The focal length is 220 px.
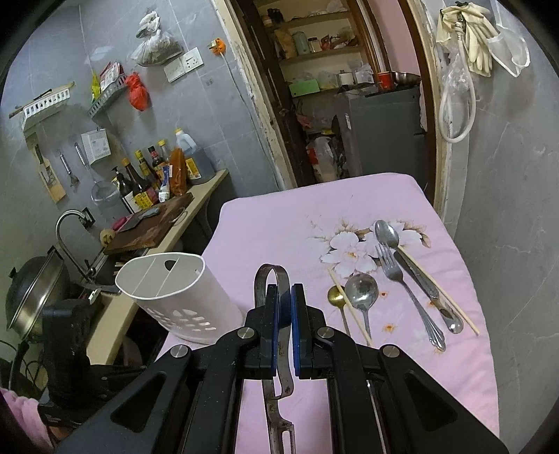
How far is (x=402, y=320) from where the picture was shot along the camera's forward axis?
0.215m

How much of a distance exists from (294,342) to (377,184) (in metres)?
0.443

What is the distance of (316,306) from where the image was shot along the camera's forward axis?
277mm

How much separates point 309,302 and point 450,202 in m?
0.936

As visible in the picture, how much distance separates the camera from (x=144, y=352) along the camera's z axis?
54.0 centimetres

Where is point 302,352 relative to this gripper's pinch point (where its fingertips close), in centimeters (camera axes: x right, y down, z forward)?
(0.7, 0.7, -5.8)

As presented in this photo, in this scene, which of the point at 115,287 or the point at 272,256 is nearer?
the point at 272,256

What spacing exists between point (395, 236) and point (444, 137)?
606mm

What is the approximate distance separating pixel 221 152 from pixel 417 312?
0.856m

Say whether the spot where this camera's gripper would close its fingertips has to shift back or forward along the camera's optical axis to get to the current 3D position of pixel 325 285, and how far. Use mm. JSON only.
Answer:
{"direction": "forward", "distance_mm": 170}

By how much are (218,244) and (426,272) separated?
0.396 m

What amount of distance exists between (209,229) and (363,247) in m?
0.763

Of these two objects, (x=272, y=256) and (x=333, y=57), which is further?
(x=333, y=57)

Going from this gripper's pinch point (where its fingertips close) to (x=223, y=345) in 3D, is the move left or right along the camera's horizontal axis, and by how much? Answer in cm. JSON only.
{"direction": "left", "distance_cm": 2.3}

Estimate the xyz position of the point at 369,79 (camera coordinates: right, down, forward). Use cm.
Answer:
(74.4, -132.4, 134.3)

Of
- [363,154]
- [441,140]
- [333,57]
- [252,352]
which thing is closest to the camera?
[252,352]

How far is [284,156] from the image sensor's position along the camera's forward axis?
830 mm

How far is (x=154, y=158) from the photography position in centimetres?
81.2

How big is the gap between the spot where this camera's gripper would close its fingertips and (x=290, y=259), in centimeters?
23.4

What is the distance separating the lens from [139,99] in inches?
23.88

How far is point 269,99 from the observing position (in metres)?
0.703

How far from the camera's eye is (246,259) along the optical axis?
0.394m

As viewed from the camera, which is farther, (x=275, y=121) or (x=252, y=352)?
(x=275, y=121)

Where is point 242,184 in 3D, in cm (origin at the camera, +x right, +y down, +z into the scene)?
(-16.6, -22.3, 91.0)

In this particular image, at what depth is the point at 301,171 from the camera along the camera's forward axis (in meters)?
1.573

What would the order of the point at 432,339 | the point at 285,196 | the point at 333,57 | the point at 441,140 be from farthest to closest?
the point at 333,57 → the point at 441,140 → the point at 285,196 → the point at 432,339

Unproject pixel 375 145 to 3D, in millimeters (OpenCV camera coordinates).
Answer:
(520, -498, 1028)
